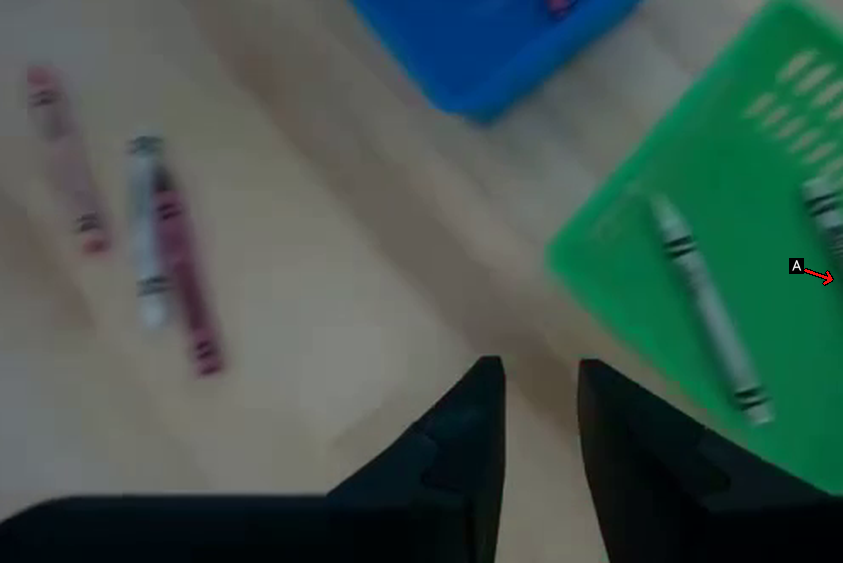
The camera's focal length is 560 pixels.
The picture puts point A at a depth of 209 mm.
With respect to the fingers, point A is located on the right.
